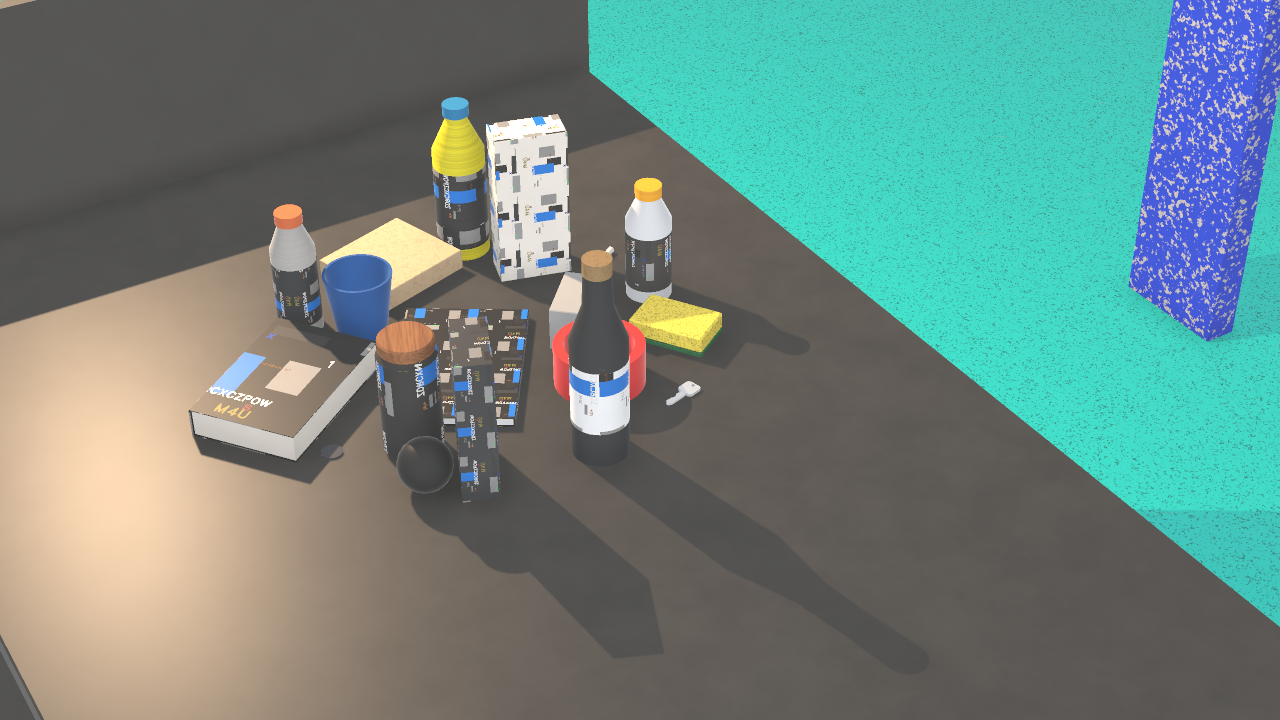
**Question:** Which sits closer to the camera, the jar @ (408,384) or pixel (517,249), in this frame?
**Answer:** The jar @ (408,384).

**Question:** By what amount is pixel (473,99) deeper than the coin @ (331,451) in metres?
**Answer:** 0.60 meters.

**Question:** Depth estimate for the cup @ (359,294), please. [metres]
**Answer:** 2.23 meters.

